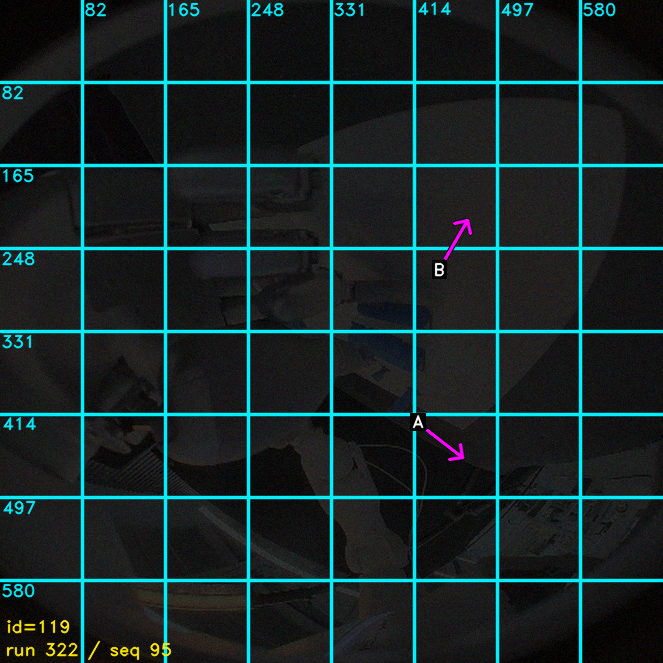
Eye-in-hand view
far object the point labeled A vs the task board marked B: point labeled A
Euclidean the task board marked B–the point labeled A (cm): 70
